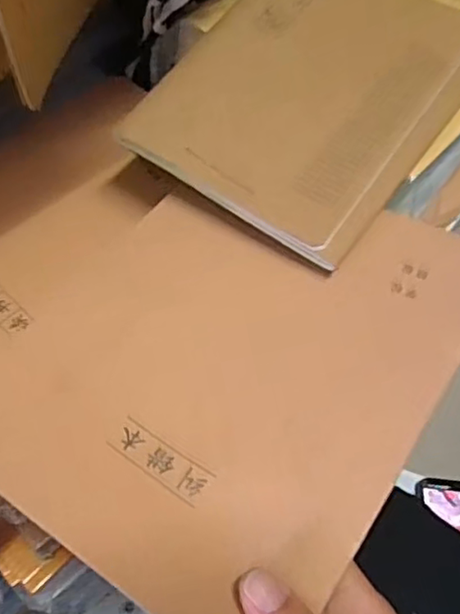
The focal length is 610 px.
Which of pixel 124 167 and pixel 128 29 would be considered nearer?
pixel 124 167

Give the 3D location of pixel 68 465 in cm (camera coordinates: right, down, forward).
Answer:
(-7.1, 7.0, 25.4)

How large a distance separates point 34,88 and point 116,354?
18.0cm

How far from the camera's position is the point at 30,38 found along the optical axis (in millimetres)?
346

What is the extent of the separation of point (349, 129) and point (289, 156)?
0.129 feet

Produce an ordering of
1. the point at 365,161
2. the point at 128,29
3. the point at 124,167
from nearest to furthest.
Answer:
the point at 365,161 → the point at 124,167 → the point at 128,29

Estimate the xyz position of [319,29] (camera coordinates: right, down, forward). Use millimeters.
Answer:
(49, -163, 396)

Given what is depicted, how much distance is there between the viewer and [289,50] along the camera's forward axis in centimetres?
38.5

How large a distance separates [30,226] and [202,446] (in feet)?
0.616

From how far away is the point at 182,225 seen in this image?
0.360m

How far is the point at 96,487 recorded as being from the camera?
25.2 centimetres

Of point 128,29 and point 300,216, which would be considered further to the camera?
point 128,29

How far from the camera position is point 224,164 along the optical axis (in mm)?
348

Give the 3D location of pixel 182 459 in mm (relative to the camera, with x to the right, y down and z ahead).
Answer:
(-23, 70, 273)

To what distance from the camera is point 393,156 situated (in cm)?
36.7

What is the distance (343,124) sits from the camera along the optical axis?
0.367 m

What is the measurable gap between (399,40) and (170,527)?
31.6 cm

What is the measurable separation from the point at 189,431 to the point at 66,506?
0.223 ft

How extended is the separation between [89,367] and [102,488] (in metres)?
0.065

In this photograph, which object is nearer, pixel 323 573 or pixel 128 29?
pixel 323 573

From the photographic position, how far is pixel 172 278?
0.337 meters

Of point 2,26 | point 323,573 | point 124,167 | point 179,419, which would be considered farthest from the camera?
point 124,167

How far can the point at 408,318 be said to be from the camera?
12.86 inches
